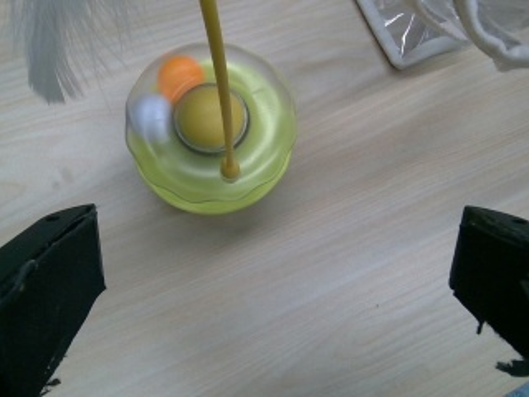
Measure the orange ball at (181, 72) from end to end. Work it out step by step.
Real size ~ 2.6 cm
Endpoints: (158, 90), (197, 61)
Apparent size = sqrt((197 - 158)**2 + (90 - 61)**2) = 49 px
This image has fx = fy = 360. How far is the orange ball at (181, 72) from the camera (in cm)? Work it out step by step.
Depth = focal length * real size / apparent size = 360 * 2.6 / 49 = 19.1 cm
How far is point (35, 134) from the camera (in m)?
0.22
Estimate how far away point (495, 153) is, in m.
0.26
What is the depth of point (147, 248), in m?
0.22
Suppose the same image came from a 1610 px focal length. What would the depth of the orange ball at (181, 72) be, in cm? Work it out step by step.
Depth = focal length * real size / apparent size = 1610 * 2.6 / 49 = 85.4 cm
